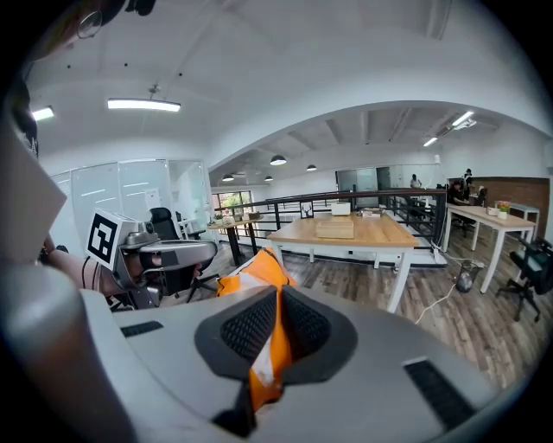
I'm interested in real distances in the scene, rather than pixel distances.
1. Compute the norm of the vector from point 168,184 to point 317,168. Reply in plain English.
Roughly 6.71 m.
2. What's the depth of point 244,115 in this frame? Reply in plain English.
Looks like 2.26 m.
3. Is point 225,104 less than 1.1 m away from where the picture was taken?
no
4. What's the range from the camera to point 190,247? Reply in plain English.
0.16 m or so.
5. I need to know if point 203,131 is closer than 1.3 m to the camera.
no
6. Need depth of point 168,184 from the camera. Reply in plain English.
It's 2.46 m away.
